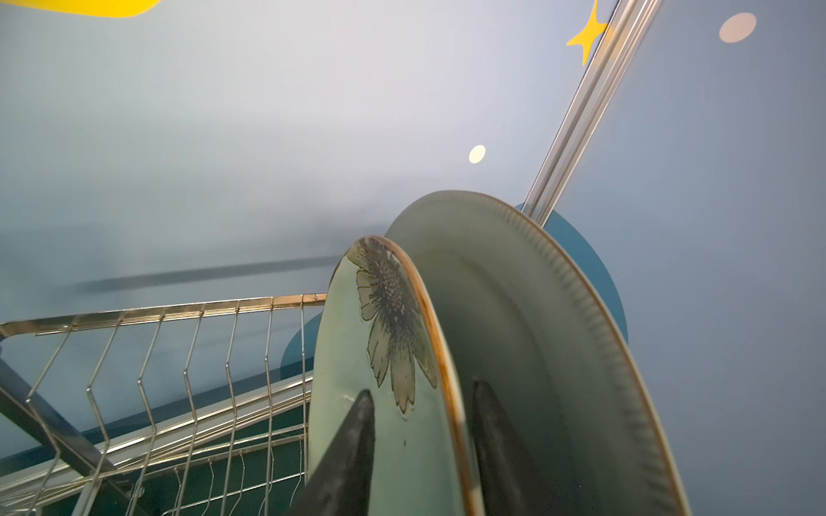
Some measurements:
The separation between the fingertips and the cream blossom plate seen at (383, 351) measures 6.0 centimetres.
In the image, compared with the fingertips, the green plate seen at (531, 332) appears higher.
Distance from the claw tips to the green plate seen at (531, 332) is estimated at 4.6 centimetres.
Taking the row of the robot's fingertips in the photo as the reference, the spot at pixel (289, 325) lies above it.
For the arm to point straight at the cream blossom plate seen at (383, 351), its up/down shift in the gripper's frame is 3.1 centimetres down.
